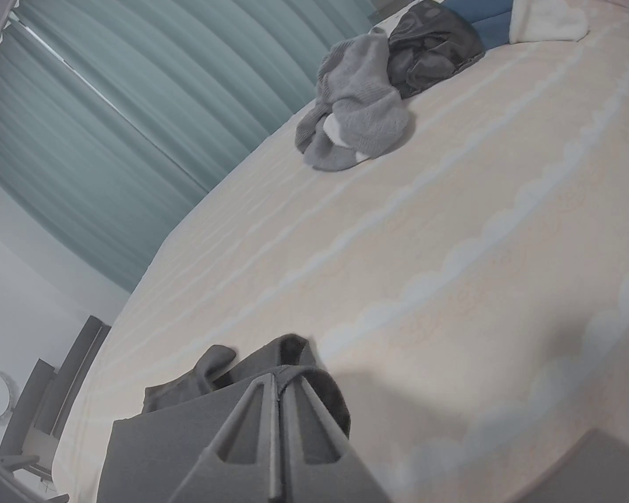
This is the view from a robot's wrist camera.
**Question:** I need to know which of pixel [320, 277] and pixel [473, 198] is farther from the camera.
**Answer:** pixel [320, 277]

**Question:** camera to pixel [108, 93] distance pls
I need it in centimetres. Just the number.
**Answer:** 92.8

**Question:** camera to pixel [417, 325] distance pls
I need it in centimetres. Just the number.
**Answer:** 11.1

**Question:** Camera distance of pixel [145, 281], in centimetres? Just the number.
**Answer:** 78.0

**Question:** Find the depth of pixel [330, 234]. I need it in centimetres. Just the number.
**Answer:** 20.7

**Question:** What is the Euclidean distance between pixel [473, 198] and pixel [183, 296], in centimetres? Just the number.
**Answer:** 41.4

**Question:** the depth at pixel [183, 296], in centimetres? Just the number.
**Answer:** 35.4

